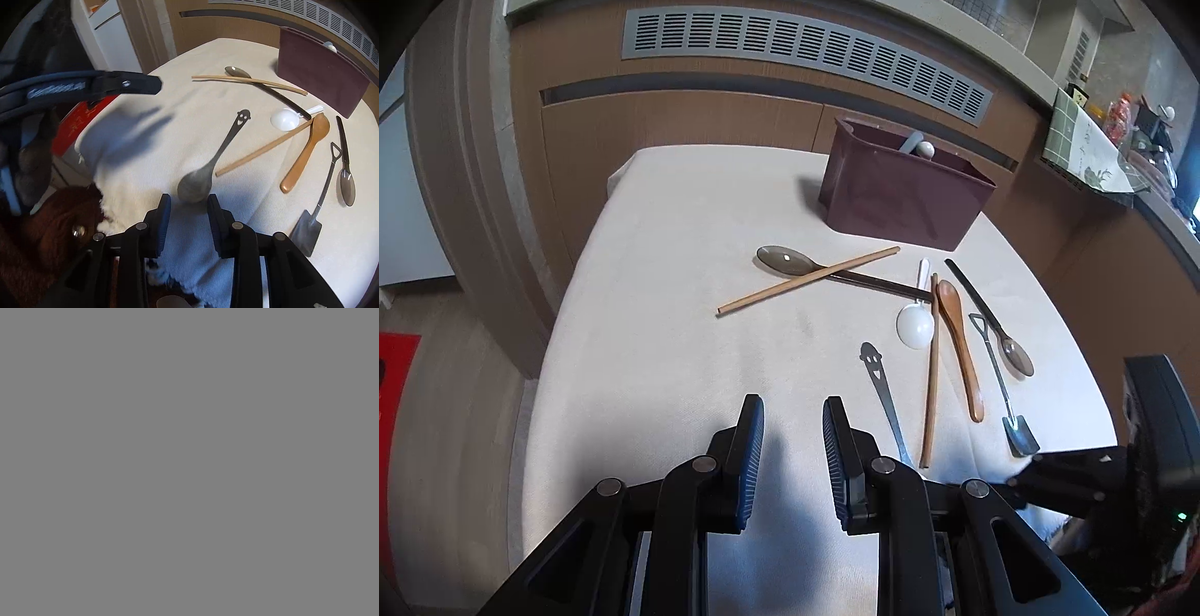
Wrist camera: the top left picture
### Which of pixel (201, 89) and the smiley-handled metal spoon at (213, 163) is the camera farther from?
pixel (201, 89)

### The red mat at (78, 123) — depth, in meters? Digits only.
1.105

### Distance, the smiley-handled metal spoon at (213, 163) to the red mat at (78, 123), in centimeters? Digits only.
151.7

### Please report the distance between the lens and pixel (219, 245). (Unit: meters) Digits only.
0.069

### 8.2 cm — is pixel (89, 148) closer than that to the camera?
no

